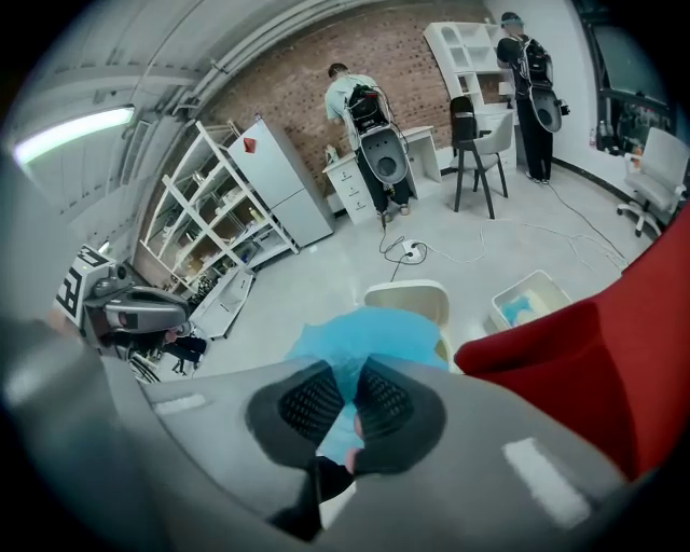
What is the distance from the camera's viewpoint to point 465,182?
60.32 inches

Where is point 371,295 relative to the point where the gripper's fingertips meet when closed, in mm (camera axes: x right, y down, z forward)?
(58, -2, 239)

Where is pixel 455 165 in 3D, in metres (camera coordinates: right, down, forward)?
(0.856, -0.851, 1.018)

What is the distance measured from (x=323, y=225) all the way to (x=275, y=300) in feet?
3.386

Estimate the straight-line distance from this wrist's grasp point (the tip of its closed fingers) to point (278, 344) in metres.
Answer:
1.353

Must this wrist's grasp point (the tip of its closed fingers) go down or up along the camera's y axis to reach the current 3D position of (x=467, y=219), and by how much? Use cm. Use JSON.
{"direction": "up", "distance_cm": 50.2}

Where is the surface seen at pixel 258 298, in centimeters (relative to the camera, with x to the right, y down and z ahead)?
(-112.0, 32.1, 187.6)

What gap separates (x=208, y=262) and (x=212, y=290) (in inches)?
32.07

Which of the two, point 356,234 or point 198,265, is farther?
point 198,265

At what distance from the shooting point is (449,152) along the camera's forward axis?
1684 mm

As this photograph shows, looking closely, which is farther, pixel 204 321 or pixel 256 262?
pixel 256 262

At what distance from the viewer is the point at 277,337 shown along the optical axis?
1.269 m

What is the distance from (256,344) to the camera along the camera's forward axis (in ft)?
4.376

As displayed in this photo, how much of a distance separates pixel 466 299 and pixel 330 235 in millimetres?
1676

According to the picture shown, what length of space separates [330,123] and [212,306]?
8.483 feet

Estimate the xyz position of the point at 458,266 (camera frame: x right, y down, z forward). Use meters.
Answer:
(0.720, -0.037, 0.940)

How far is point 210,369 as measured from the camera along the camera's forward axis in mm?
1384

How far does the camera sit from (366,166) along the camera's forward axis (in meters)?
1.338

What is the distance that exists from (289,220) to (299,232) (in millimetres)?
193

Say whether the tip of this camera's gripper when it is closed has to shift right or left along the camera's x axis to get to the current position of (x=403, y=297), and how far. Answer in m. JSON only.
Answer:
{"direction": "right", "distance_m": 0.122}

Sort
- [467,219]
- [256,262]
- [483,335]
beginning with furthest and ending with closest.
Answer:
1. [256,262]
2. [467,219]
3. [483,335]

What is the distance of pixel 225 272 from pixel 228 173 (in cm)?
187.8

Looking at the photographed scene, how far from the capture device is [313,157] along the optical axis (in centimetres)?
185.1

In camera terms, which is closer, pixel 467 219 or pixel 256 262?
pixel 467 219

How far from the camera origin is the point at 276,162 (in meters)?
1.410

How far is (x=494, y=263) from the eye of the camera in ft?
2.686

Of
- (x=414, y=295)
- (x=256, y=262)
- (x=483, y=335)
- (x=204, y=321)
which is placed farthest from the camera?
(x=256, y=262)
